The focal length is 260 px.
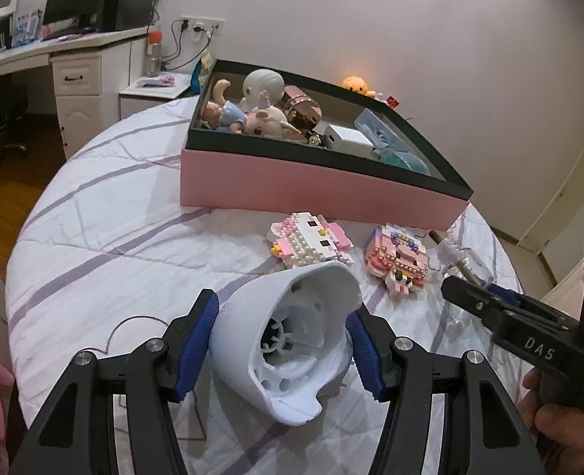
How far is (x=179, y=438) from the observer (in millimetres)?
77

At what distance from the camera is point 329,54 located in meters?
1.107

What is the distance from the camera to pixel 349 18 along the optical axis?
94.9 cm

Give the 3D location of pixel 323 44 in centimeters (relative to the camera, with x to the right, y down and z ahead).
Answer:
(18.3, -100.1, 106.7)

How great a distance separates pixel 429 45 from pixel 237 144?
1573 mm

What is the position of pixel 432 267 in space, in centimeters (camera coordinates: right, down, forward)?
(12.9, 2.8, 21.1)

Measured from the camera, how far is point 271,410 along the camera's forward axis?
0.070 m

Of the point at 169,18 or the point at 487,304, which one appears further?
the point at 169,18

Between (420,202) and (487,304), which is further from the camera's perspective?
(420,202)

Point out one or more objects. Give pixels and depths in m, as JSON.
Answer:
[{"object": "nightstand", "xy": [153, 96], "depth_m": 0.891}, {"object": "white hollow plastic shell", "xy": [291, 342], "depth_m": 0.102}, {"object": "white-and-pink cat", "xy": [310, 243], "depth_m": 0.147}]

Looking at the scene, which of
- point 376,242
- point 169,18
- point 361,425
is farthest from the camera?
point 169,18

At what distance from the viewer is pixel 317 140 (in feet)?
0.868

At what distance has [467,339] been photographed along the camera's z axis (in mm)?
164

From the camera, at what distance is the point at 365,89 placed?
43.74 inches

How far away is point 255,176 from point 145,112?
0.196 metres

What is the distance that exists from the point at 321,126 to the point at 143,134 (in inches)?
9.22

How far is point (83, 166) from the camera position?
6.12 inches

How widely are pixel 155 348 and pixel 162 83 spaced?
4.179 feet
